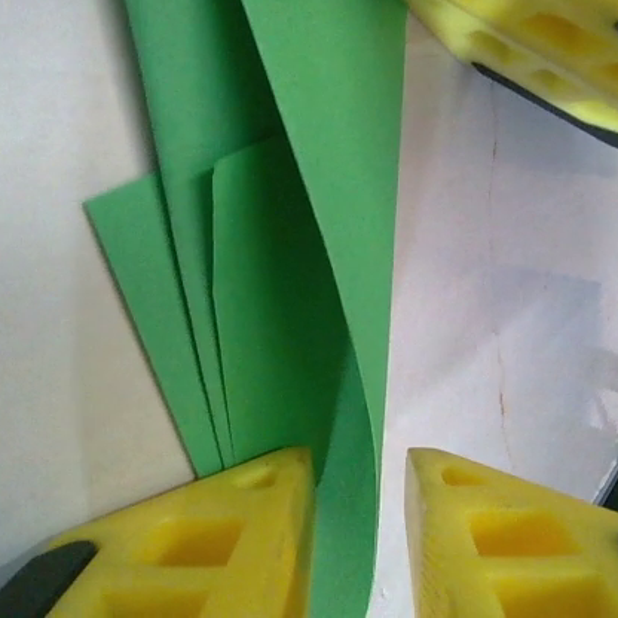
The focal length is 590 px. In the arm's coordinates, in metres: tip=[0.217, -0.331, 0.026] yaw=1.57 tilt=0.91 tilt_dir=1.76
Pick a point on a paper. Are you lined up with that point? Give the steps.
Paper: at (317, 202)
Where the gripper would land if lowered vertically: (349, 474)
Gap right in the image: about -0.003 m
Gap up in the image: about 0.045 m
Image right, in the arm's axes = (cos(yaw), sin(yaw)) = (cos(1.57), sin(1.57)) = (0.001, 1.000)
Image up, in the arm's axes = (-sin(yaw), cos(yaw)) = (-1.000, 0.001)
Move = gap right * image right + gap up * image up = -0.003 * (0.001, 1.000) + 0.045 * (-1.000, 0.001) = (-0.045, -0.003) m
Target = tip + move = (0.217, -0.331) + (-0.045, -0.003) = (0.172, -0.334) m
Distance to move = sqrt((-0.045)^2 + (-0.003)^2) = 0.045 m
Lined up (within 0.02 m)? 0.045 >= 0.02, so no
